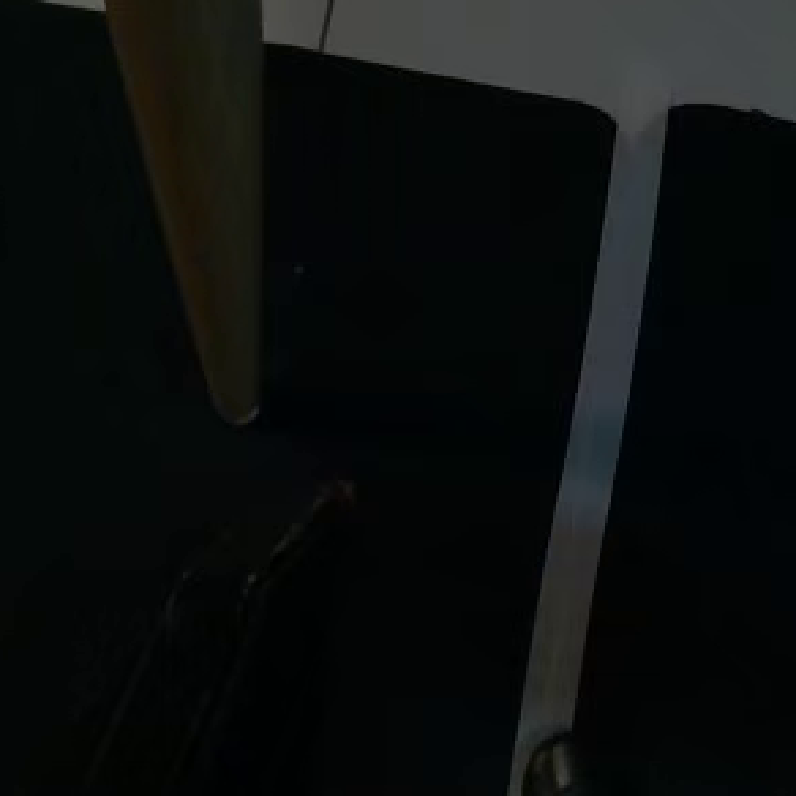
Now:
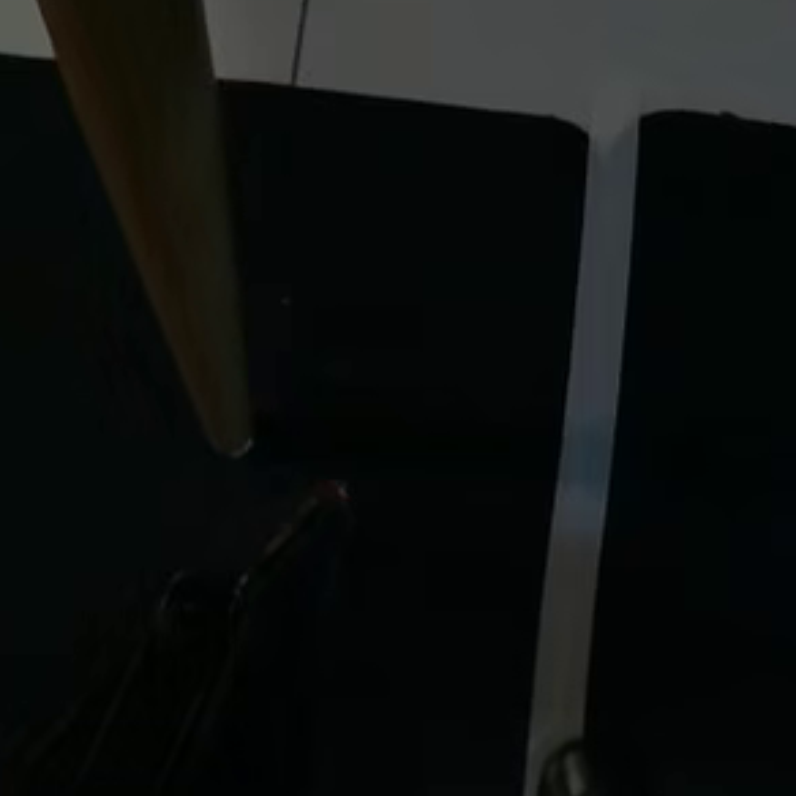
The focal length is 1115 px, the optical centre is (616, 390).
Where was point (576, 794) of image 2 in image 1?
[562, 785]
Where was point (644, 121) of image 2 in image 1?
[673, 113]
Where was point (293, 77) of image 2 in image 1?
[321, 43]
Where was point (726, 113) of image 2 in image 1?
[755, 110]
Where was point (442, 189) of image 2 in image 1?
[466, 167]
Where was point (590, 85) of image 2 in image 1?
[620, 73]
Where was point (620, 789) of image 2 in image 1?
[607, 783]
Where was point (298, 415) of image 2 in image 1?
[306, 386]
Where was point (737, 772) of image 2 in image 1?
[724, 774]
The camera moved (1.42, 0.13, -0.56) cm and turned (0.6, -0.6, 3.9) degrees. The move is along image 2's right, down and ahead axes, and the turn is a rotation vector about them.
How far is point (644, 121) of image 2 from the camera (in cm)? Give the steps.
Same point in image 1: (673, 113)
Lens distortion: small
Corrected for the turn = (673, 113) rotated by (-0.6, 0.6, -3.9) degrees = (666, 122)
Parallax in x = 666 - 644 = 22 px
Pixels from centre = 666 - 616 = 50 px
Depth = (focal length * move right - pixels from centre * move ahead) / parallax = (1115 * 1.42 - 50 * (-0.56)) / 22 = (1583.3 - (-28)) / 22 = 1611.3 / 22 = 73.2 cm
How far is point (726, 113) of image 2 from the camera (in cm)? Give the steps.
Same point in image 1: (755, 110)
Lens distortion: small
Corrected for the turn = (755, 110) rotated by (-0.6, 0.6, -3.9) degrees = (748, 113)
Parallax in x = 748 - 726 = 22 px
Pixels from centre = 748 - 616 = 132 px
Depth = (focal length * move right - pixels from centre * move ahead) / parallax = (1115 * 1.42 - 132 * (-0.56)) / 22 = (1583.3 - (-73.92)) / 22 = 1657.22 / 22 = 75.3 cm
